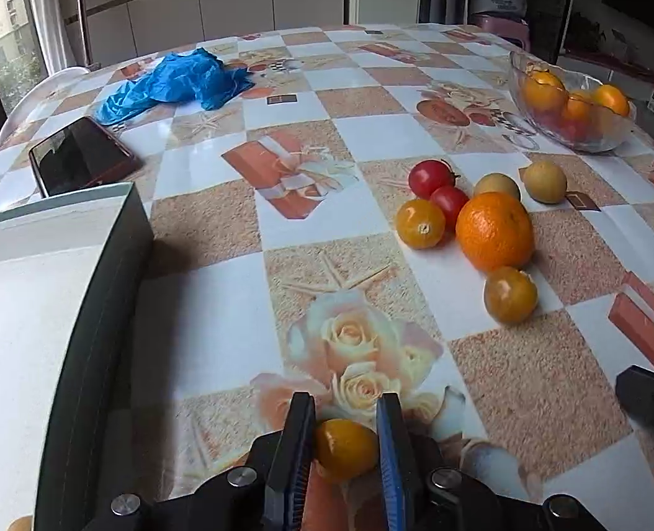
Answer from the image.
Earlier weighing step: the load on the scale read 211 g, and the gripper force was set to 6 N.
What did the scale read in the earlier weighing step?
211 g
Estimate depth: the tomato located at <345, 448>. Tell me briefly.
Its depth is about 10.2cm.
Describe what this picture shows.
A black gripper is around a small yellow-orange fruit or tomato on a table with a checked, rose-printed cover, with other produce, a phone, a box and a crumpled blue item nearby.
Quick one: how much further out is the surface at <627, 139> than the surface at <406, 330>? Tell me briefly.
Roughly 14.1cm farther from the camera.
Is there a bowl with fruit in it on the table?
Yes, a clear bowl holding fruit is on the table.
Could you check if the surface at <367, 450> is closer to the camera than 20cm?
yes
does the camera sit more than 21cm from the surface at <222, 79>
yes
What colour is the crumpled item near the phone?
The crumpled item is bright blue.
